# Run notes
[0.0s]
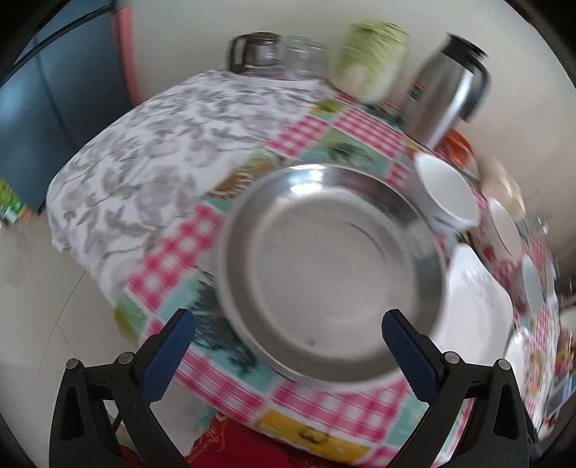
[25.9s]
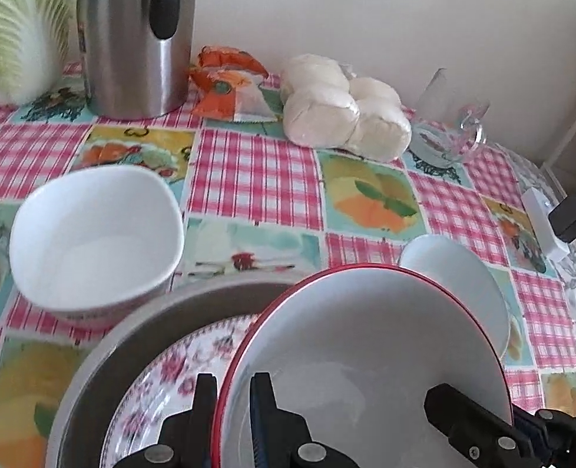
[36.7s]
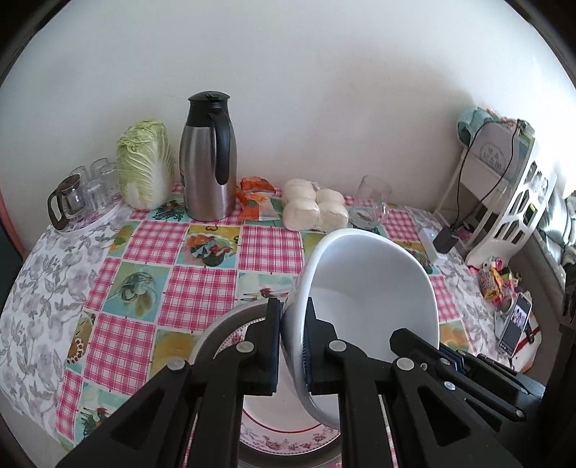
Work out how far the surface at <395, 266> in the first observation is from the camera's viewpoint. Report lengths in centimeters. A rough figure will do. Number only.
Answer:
23
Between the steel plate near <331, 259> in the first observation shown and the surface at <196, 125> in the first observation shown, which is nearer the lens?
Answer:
steel plate near <331, 259> in the first observation shown
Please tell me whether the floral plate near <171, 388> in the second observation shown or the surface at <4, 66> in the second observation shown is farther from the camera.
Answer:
surface at <4, 66> in the second observation shown
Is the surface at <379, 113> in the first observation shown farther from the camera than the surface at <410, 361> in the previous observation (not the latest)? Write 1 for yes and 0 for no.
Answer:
1
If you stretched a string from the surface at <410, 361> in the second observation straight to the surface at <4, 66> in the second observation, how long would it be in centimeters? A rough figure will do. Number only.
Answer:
45
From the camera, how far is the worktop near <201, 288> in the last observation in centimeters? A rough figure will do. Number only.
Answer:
35
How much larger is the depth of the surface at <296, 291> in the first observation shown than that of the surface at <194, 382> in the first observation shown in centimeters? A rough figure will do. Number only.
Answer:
5
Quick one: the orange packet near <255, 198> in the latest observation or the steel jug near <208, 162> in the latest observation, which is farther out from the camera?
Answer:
orange packet
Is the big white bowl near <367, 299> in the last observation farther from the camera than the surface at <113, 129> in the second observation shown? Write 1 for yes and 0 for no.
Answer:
0
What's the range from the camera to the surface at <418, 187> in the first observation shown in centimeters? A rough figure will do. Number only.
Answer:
22
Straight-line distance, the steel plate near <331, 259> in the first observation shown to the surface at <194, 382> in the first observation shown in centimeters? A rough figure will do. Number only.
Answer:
17
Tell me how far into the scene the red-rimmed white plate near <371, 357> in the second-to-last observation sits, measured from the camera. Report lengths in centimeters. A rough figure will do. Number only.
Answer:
14
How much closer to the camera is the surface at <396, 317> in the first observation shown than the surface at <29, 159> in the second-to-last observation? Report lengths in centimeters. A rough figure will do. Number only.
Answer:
20
